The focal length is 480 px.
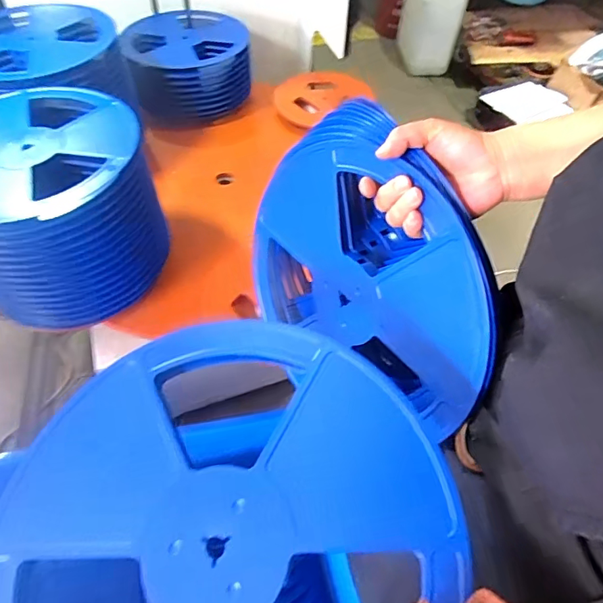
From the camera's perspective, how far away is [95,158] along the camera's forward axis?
711 mm

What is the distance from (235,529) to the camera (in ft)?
1.10

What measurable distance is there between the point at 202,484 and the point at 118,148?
55.3 centimetres

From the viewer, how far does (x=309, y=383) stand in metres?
0.38

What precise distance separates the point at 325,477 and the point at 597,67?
225.6 centimetres

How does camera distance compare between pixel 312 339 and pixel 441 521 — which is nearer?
pixel 441 521

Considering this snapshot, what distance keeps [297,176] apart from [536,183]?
0.765ft

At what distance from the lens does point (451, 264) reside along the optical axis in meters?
0.40

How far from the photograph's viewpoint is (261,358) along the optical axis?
0.40 metres

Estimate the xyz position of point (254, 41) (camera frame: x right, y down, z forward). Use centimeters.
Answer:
(-15.2, -85.8, 150.8)

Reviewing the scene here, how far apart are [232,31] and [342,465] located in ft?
3.80

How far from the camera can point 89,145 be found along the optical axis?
28.35 inches

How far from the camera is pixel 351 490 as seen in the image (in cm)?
34.8

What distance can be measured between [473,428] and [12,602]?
0.36 metres

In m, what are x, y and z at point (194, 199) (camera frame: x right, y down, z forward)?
(-0.247, -0.240, 1.104)

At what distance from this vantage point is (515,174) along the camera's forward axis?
1.259ft

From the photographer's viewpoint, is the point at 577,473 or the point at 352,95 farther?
the point at 352,95

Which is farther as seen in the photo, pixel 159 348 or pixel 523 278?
pixel 159 348

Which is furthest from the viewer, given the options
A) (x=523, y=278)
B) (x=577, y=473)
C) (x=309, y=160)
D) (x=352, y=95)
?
(x=352, y=95)

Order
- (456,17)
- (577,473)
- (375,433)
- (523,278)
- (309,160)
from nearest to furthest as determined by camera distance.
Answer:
(577,473)
(523,278)
(375,433)
(309,160)
(456,17)

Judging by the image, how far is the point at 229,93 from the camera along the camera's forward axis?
121.8cm

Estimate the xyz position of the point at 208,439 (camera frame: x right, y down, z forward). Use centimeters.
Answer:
(-16.1, 23.5, 85.7)

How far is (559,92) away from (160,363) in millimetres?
2267
